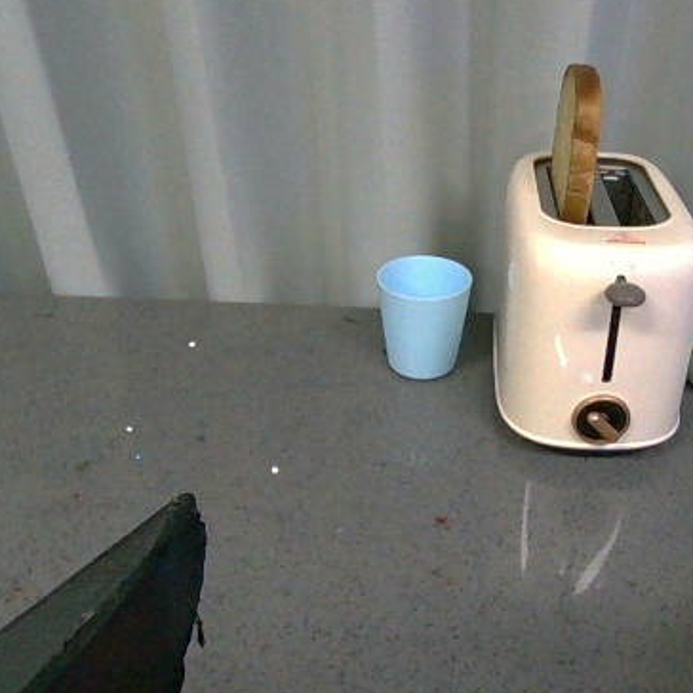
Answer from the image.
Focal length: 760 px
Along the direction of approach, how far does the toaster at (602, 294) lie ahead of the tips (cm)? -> 36.3 cm
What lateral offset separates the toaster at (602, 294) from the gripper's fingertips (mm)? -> 91 mm to the right
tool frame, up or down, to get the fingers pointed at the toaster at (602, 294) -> down
